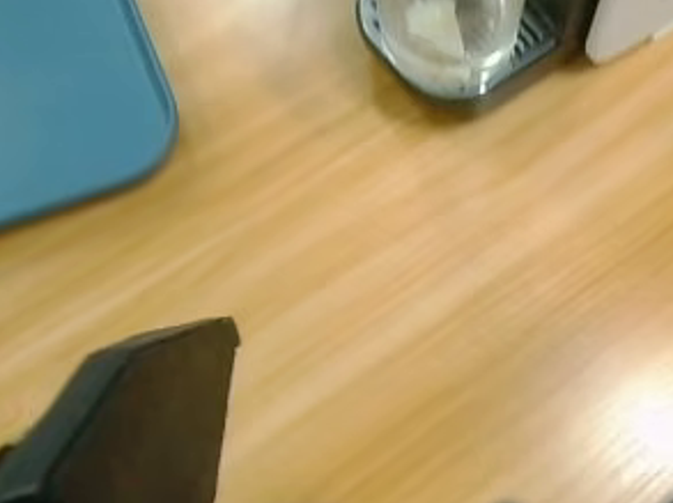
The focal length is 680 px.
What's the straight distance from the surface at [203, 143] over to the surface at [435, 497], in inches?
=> Approximately 8.0 in
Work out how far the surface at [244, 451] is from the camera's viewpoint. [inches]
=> Approximately 11.9 in
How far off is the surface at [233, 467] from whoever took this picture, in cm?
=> Approximately 30.1 cm
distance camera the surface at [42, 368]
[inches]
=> Approximately 12.8 in
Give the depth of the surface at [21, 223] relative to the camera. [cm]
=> Approximately 35.4 cm
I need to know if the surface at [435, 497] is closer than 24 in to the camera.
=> Yes
